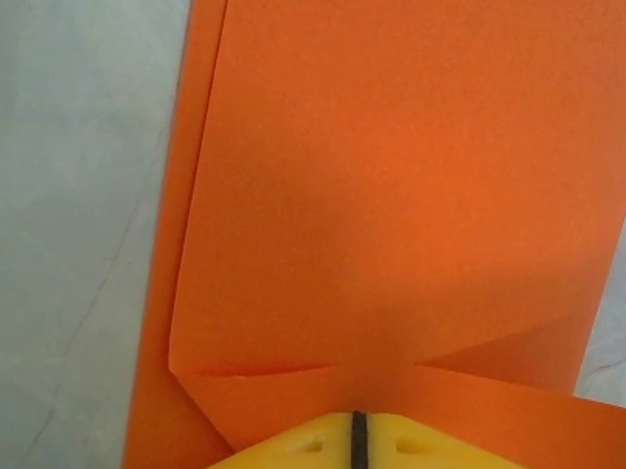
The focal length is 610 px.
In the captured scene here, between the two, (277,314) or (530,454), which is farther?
(530,454)

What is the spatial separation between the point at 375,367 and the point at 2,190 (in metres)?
0.059

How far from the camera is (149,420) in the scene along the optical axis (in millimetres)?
75

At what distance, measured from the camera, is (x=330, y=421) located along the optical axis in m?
0.087

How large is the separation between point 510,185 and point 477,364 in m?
0.033

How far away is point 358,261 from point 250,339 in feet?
0.062

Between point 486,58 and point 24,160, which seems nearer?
point 24,160

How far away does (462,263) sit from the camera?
3.95 inches

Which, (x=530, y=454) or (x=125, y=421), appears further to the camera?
(x=530, y=454)

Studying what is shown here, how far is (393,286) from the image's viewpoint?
0.305 ft

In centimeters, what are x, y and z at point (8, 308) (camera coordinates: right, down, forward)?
(-3.0, 0.7, 6.2)

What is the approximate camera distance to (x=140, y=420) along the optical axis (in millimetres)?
74

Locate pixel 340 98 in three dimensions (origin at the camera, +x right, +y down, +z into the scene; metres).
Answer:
(0.004, -0.018, 0.078)

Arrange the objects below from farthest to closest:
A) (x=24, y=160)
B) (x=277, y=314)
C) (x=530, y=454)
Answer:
1. (x=530, y=454)
2. (x=277, y=314)
3. (x=24, y=160)

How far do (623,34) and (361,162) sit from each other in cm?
6.5

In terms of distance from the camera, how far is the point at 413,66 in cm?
8.4

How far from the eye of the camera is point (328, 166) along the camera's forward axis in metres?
0.080

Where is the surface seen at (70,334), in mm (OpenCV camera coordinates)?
(-26, 11, 67)

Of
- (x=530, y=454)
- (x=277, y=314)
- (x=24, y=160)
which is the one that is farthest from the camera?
(x=530, y=454)

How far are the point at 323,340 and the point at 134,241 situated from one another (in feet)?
0.106

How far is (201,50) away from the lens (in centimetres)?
6.7

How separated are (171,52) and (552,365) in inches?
3.91

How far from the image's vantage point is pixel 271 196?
0.251ft
